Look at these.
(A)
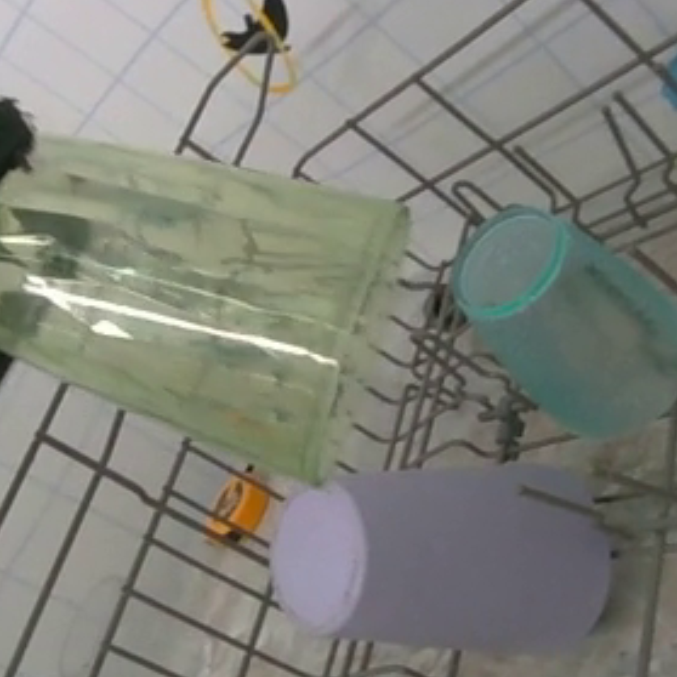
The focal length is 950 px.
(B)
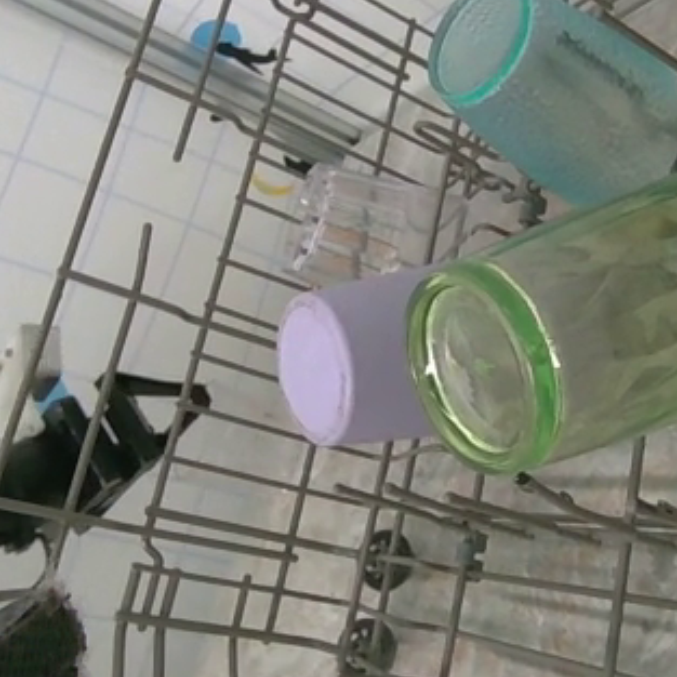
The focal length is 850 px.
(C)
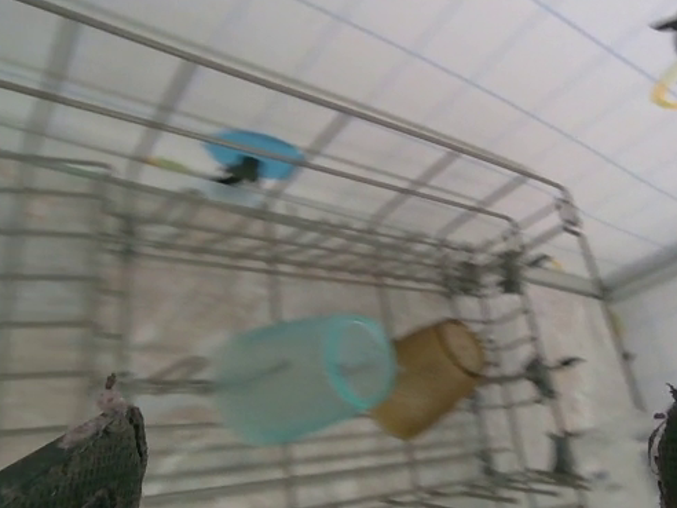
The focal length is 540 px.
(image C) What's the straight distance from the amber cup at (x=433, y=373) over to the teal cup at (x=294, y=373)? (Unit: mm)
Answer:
114
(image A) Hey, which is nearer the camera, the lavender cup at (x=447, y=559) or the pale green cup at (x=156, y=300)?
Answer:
pale green cup
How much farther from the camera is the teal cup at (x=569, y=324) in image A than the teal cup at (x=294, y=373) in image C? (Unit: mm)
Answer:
85
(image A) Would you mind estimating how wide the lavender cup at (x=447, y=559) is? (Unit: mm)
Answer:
69
